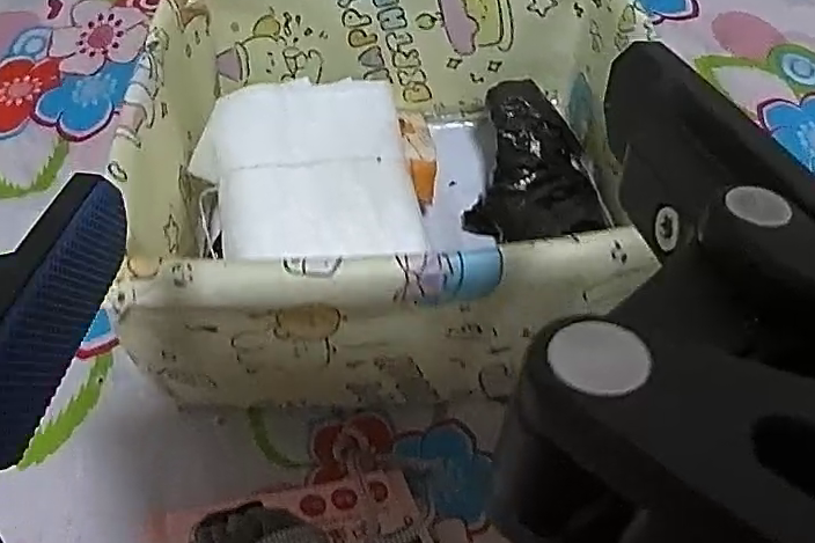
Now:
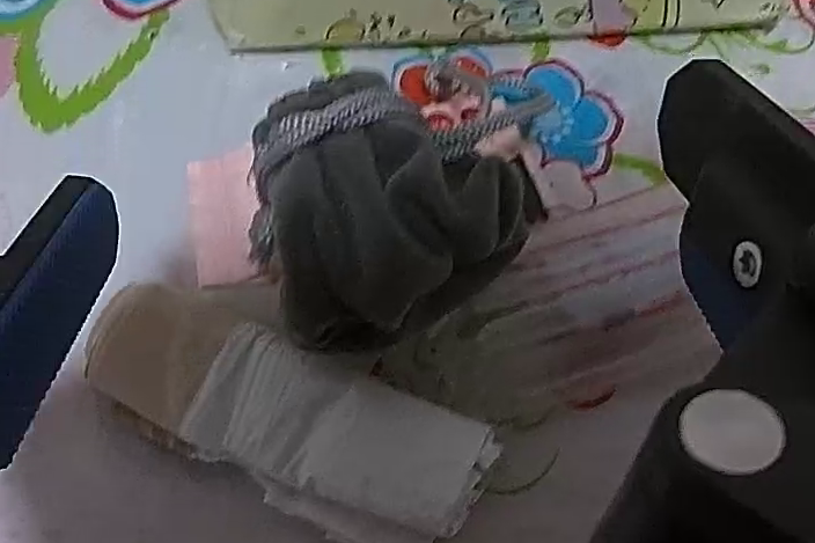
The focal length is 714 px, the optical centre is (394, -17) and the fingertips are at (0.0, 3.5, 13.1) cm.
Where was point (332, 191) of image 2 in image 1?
out of view
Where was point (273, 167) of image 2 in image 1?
out of view
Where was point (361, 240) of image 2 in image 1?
out of view
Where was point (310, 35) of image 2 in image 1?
[236, 405]
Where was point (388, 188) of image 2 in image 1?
out of view
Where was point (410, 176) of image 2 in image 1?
out of view
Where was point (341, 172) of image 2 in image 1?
out of view
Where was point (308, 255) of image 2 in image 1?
out of view
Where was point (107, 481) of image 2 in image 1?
out of view
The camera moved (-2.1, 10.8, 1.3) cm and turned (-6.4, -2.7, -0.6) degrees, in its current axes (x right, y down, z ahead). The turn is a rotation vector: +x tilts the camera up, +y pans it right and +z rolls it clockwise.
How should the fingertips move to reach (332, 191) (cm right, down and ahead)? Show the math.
In image 1: out of view, so can't triangulate
Depth ≈ 13.2 cm
Right of the camera ≈ -1.2 cm
Down from the camera ≈ 4.0 cm
From the fingertips = (right, down, depth) − fingertips = (-1.2, 4.0, 13.2) − (0.0, 3.5, 13.1) = (-1.2, 0.5, 0.1) cm
Between the fingers? yes
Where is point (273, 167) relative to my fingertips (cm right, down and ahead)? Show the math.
In image 1: out of view, so can't triangulate
Depth ≈ 13.7 cm
Right of the camera = (x − centre x) × depth ÷ focal length = (273 − 394) × 13.7 ÷ 714 = -2.3 cm
Down from the camera = (y − centre y) × depth ÷ focal length = (167 − (-17)) × 13.7 ÷ 714 = 3.5 cm
From the fingertips = (right, down, depth) − fingertips = (-2.3, 3.5, 13.7) − (0.0, 3.5, 13.1) = (-2.3, 0.0, 0.6) cm
Between the fingers? maybe
